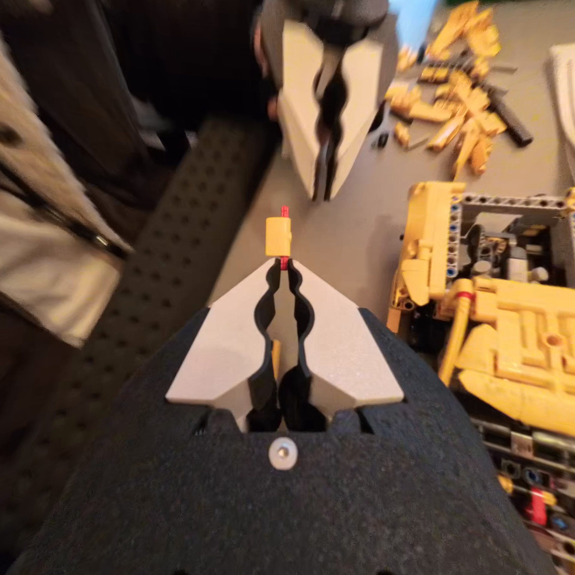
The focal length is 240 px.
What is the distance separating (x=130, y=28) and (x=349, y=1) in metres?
0.293

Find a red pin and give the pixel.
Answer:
(283, 263)

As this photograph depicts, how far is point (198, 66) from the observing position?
0.293 m

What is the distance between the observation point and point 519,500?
0.120m

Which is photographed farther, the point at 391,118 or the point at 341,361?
the point at 391,118

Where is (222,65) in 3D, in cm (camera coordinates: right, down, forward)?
(-7.6, -26.0, 28.3)

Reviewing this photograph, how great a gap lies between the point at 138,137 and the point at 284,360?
29.5 centimetres

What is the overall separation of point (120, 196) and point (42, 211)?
73 mm

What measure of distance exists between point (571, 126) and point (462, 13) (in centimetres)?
20.6

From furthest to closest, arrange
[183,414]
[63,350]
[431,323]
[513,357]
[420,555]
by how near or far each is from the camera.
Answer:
[63,350]
[431,323]
[513,357]
[183,414]
[420,555]

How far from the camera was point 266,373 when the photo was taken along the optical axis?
2.87 inches

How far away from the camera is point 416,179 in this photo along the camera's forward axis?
22.9 cm

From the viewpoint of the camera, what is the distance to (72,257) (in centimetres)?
24.0

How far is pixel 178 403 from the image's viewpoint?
0.063 metres

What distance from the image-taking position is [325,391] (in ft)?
0.221

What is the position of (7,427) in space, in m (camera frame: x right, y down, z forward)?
(-0.216, 0.108, 0.187)

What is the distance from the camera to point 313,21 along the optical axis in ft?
0.504

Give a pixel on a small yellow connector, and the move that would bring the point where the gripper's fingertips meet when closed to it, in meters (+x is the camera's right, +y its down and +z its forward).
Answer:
(278, 237), offset (-0.005, -0.015, -0.006)

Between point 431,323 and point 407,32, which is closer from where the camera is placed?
point 431,323
